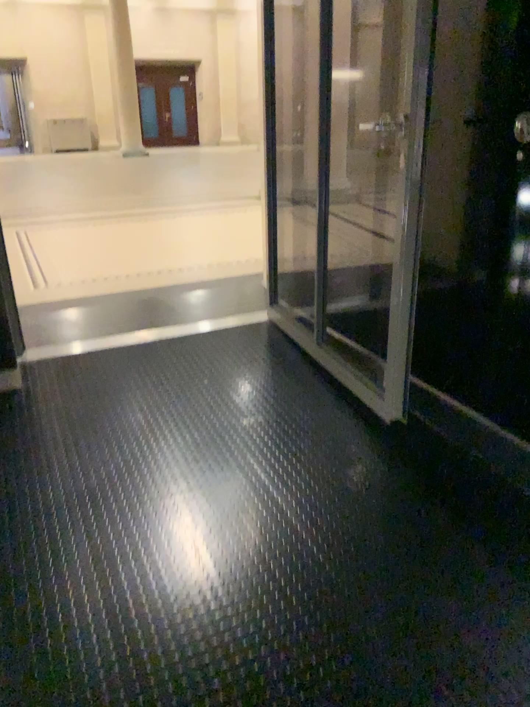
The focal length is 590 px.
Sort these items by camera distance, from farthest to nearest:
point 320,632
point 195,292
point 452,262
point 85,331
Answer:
point 195,292
point 85,331
point 452,262
point 320,632

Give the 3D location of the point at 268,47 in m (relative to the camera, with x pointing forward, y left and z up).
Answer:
(2.98, -0.02, 1.51)

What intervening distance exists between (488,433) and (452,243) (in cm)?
69

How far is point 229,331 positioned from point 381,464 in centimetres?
143

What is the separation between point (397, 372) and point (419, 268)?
1.36 feet

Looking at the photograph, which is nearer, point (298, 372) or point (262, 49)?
point (298, 372)

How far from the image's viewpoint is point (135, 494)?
6.38 ft

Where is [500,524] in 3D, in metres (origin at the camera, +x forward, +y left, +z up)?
(1.80, -0.72, -0.55)

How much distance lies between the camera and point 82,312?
11.5 ft

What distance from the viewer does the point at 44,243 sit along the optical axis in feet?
14.8

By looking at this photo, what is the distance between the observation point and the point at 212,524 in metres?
1.81

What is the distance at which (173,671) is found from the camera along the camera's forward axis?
1394 millimetres

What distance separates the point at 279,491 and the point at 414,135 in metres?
1.23

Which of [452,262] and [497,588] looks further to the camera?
[452,262]

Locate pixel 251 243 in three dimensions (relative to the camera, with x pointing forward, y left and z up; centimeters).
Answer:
(466, 10, 81)

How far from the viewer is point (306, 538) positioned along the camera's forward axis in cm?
178

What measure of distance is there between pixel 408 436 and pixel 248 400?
0.69m

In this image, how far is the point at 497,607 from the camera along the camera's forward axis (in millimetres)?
1534

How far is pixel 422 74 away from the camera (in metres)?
1.79

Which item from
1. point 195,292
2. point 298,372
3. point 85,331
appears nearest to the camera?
point 298,372

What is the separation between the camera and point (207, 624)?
1490mm

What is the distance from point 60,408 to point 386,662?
1634 millimetres

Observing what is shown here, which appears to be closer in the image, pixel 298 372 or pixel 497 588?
pixel 497 588
